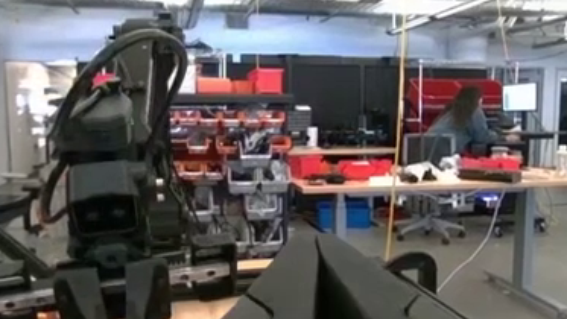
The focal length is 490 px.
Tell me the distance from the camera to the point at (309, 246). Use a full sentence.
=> From the viewpoint of this photo, the point at (309, 246) is 0.09 meters away.
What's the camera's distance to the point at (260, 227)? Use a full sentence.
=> The point at (260, 227) lies at roughly 2.35 meters from the camera.
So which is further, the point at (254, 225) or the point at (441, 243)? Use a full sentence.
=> Of the point at (254, 225) and the point at (441, 243), the more remote from the camera is the point at (441, 243).
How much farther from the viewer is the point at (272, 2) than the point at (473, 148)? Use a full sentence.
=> Along the optical axis, the point at (272, 2) is offset behind the point at (473, 148) by 1.74 meters.
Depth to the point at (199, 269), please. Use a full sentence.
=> The camera depth at the point at (199, 269) is 0.38 meters.
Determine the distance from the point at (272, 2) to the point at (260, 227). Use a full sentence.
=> The estimated distance from the point at (260, 227) to the point at (272, 2) is 3.15 meters.
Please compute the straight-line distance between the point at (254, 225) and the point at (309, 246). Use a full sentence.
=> The distance separating the point at (254, 225) and the point at (309, 246) is roughly 2.28 meters.
